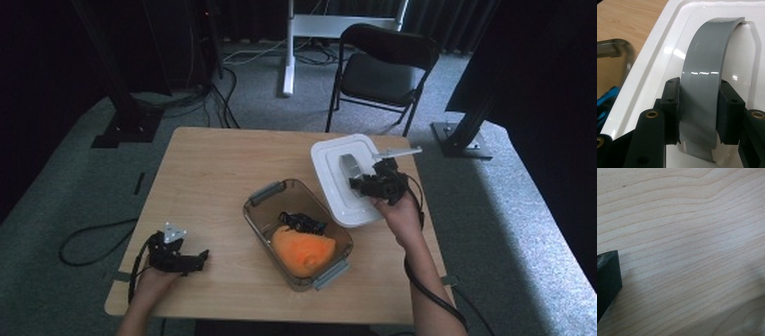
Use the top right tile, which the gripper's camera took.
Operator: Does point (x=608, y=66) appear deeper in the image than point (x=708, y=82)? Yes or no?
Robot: Yes.
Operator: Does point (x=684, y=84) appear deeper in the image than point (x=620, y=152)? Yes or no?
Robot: Yes.
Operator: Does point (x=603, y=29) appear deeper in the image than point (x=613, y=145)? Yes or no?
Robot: Yes.
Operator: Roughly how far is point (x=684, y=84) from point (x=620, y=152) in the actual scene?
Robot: I get 55mm.
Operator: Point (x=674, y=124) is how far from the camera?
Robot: Looks like 79mm.
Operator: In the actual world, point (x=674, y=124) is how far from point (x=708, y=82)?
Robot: I'd say 32mm.
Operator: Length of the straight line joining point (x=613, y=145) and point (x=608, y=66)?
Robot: 349mm or so.
